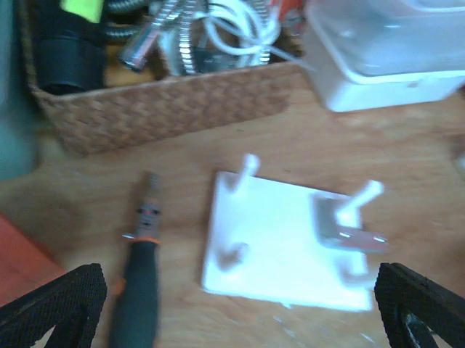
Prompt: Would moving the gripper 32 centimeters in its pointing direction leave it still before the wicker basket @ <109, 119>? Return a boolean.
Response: False

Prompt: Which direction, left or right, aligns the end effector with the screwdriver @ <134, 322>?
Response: Left

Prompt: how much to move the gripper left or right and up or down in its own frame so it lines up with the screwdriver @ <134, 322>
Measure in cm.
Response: Left by 7.5 centimeters, then down by 10.9 centimeters

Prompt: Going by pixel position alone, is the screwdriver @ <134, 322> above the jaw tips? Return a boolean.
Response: False

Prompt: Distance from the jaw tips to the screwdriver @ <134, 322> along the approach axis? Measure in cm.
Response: Approx. 6.4 centimeters

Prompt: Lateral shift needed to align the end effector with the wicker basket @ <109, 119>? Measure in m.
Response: Left by 0.118 meters

